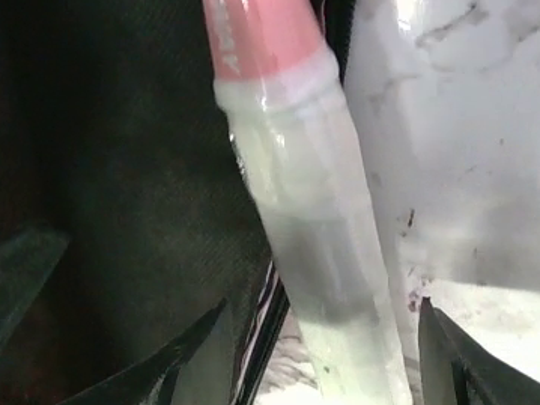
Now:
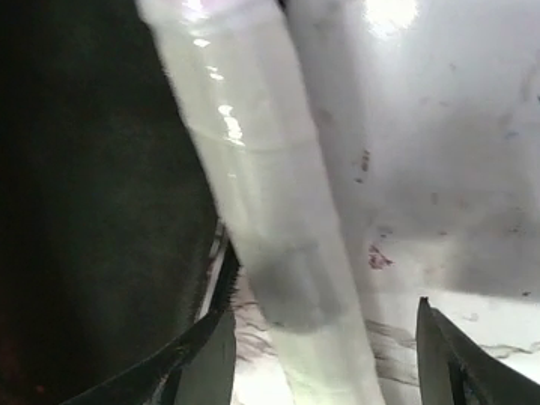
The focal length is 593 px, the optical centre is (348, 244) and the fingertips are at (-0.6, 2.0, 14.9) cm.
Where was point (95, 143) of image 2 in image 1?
[148, 195]
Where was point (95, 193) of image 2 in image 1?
[145, 240]
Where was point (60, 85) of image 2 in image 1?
[118, 144]
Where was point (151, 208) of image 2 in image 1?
[199, 256]
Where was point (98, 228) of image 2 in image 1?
[146, 271]
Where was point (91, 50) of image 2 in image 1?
[150, 114]
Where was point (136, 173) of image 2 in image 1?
[186, 224]
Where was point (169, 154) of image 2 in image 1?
[220, 208]
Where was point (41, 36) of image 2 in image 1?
[102, 100]
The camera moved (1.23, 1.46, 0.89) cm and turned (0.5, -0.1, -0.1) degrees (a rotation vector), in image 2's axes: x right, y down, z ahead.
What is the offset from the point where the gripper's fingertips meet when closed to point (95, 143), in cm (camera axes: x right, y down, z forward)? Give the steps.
In image 1: (148, 195)
Lens distortion: small
Corrected for the turn = (148, 195) rotated by (-0.5, 0.1, 0.1) degrees = (149, 200)
Parallax in y = 200 - 143 = 57 px
Pixels from centre = 200 - 244 = -44 px
Depth = (focal length * move down - pixels from centre * move ahead) / parallax = (593 * 1.46 - (-44) * 0.89) / 57 = (865.78 - (-39.16)) / 57 = 904.94 / 57 = 15.9 cm
Right of the camera = (x - centre x) * depth / focal length = (95 - 348) * 15.9 / 593 = -6.8 cm
Down from the camera = (y - centre y) * depth / focal length = (143 - 244) * 15.9 / 593 = -2.7 cm
From the fingertips = (right, down, depth) - fingertips = (-6.8, -2.7, 15.9) - (-0.6, 2.0, 14.9) = (-6.2, -4.7, 1.0) cm
Between the fingers? no
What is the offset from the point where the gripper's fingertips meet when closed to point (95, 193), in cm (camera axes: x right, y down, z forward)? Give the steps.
In image 1: (145, 240)
Lens distortion: small
Corrected for the turn = (145, 240) rotated by (-0.5, 0.1, 0.1) degrees = (146, 245)
Parallax in y = 245 - 193 = 52 px
Pixels from centre = 245 - 244 = 1 px
Depth = (focal length * move down - pixels from centre * move ahead) / parallax = (593 * 1.46 - 1 * 0.89) / 52 = (865.78 - 0.89) / 52 = 864.89 / 52 = 16.6 cm
Right of the camera = (x - centre x) * depth / focal length = (95 - 348) * 16.6 / 593 = -7.1 cm
Down from the camera = (y - centre y) * depth / focal length = (193 - 244) * 16.6 / 593 = -1.4 cm
From the fingertips = (right, down, depth) - fingertips = (-7.1, -1.4, 16.6) - (-0.6, 2.0, 14.9) = (-6.5, -3.4, 1.7) cm
Between the fingers? no
